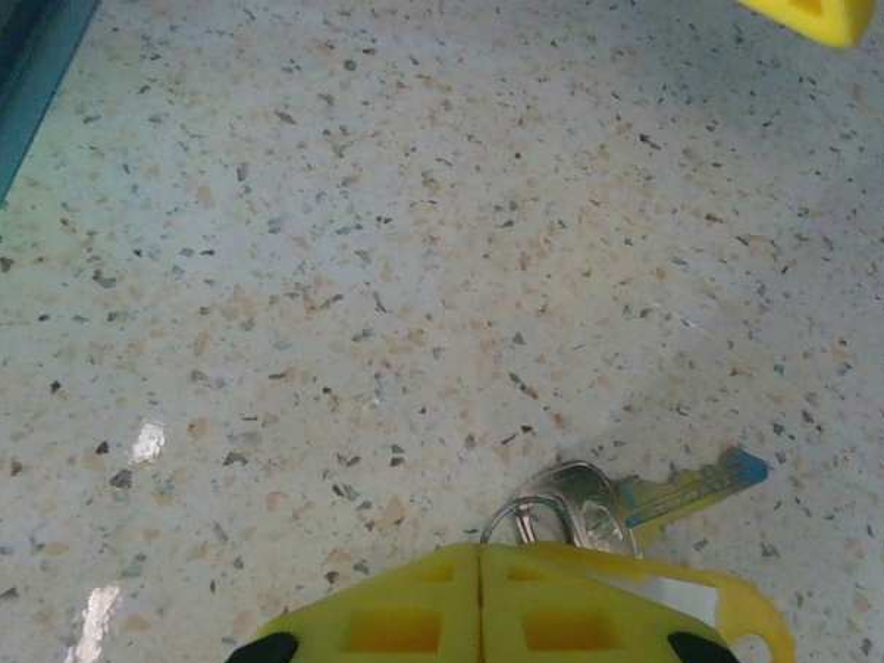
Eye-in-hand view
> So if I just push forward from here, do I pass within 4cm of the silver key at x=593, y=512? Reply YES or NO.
YES
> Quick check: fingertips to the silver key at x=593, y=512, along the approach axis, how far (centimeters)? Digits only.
1.4
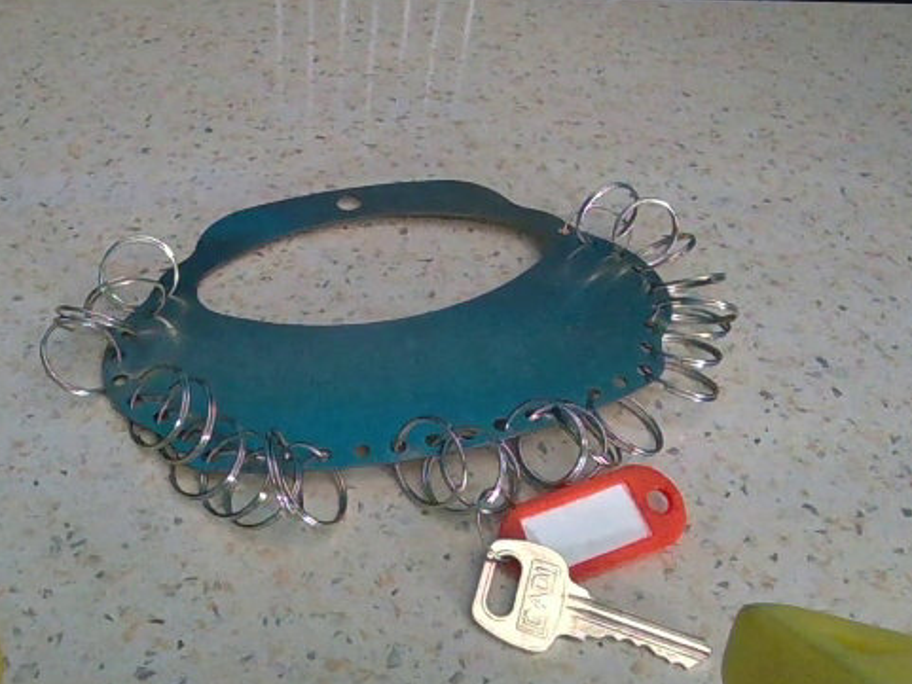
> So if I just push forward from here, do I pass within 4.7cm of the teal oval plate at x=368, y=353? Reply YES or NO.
YES
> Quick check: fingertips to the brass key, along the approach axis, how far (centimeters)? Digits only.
5.9
